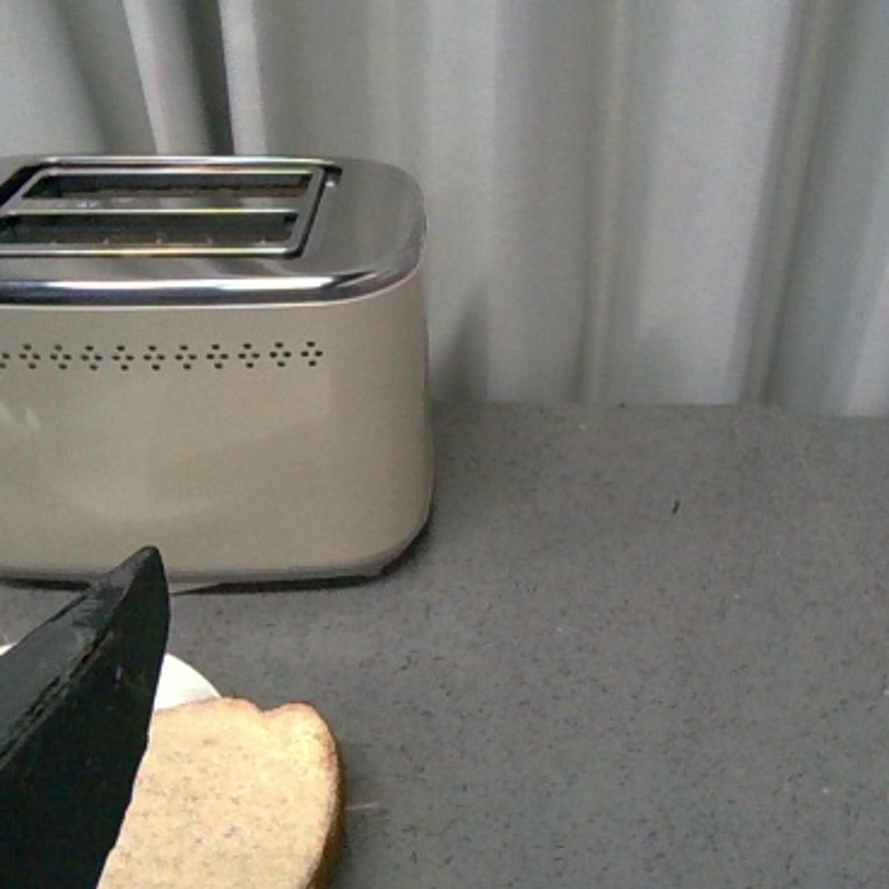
(1) Would moving right or moving left take the gripper away from the bread?
Solution: Right.
(2) which direction should the gripper slide sideways so it gets closer to the toaster?
Solution: Left.
(3) Which vertical direction in the image leads the gripper toward the bread?
Solution: Down.
(4) Measured from the bread, is the toaster up or down in the camera frame?
Solution: Up.
